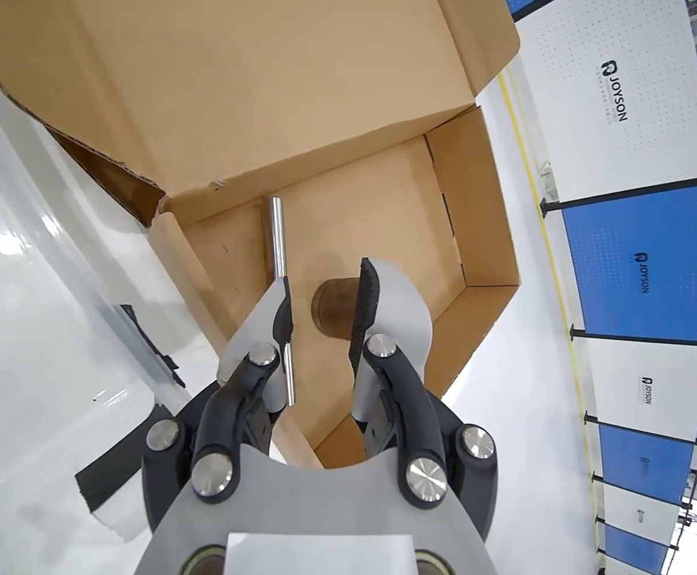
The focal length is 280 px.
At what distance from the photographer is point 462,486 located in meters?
0.06

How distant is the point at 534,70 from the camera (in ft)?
6.88

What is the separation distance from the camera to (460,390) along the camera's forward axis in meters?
0.41

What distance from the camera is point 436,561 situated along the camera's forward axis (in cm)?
4.9

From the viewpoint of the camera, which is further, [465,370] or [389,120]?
[465,370]

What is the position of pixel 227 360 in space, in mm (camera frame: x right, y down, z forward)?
(-38, 23, 86)

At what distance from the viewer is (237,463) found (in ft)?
0.19

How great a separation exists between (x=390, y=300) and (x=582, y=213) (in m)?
3.14

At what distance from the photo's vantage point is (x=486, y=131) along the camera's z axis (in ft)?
0.97

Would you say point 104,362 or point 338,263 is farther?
point 338,263

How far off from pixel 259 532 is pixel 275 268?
0.17 metres

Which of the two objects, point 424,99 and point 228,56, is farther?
point 424,99

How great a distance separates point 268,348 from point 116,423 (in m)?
0.14

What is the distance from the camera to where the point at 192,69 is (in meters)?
0.12

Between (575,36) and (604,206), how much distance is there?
4.197ft

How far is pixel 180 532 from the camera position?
0.05 metres

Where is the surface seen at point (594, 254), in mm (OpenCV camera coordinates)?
(2244, -293, 2561)
